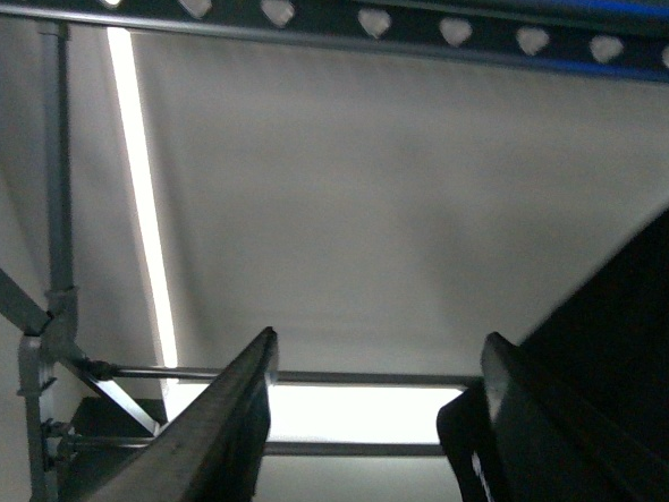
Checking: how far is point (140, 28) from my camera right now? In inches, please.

10.9 in

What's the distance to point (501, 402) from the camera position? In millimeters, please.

89 mm

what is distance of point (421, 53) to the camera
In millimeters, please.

285 mm

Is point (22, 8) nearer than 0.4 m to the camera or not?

Yep

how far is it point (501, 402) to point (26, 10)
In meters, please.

0.336 m

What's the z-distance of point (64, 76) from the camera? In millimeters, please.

700 mm

